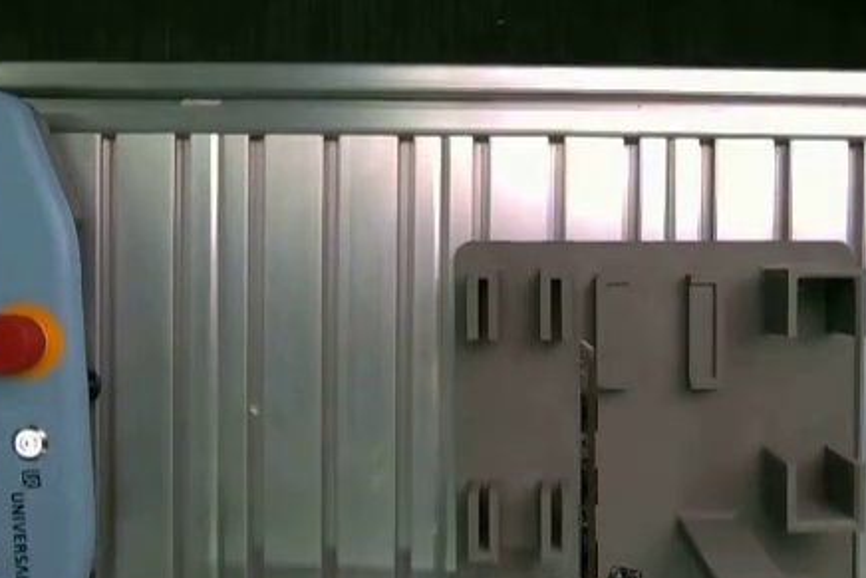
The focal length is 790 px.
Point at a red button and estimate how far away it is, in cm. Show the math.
Pixel: (6, 342)
Edges: (8, 314), (8, 374)
Size in pixels = 374 − 314 = 60 px
Real size ≈ 2.8 cm
Distance from the camera = focal length × real size / size in pixels = 790 × 2.8 / 60 = 36.9 cm
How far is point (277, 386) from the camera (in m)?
0.41
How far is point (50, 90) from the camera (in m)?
0.41
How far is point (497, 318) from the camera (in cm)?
38.7
